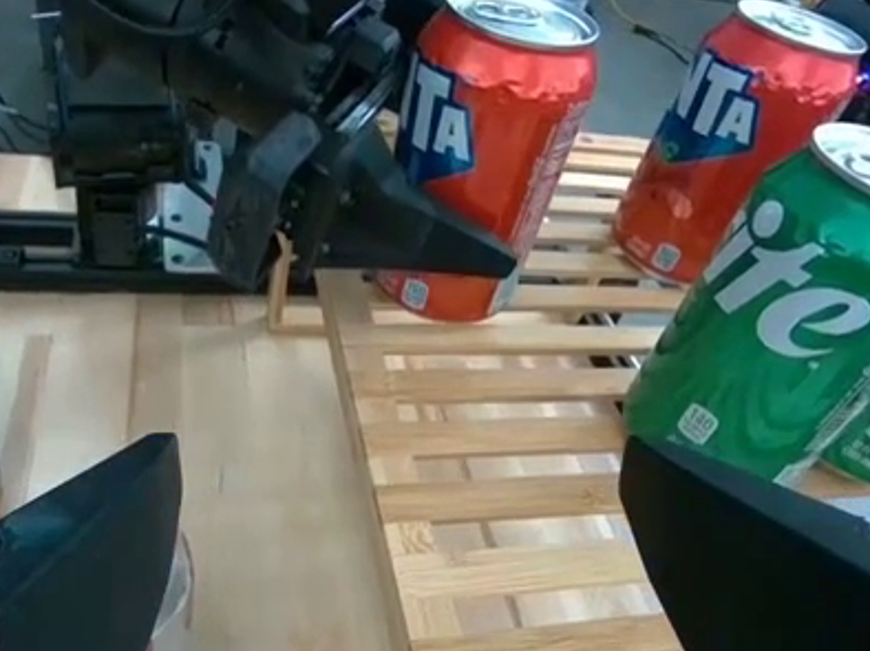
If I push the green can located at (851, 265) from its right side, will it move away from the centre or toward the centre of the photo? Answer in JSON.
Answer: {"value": "toward the centre"}
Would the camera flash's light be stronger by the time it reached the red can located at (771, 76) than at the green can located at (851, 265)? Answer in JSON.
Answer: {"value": "no"}
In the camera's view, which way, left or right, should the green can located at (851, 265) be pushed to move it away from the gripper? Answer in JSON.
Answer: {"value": "right"}
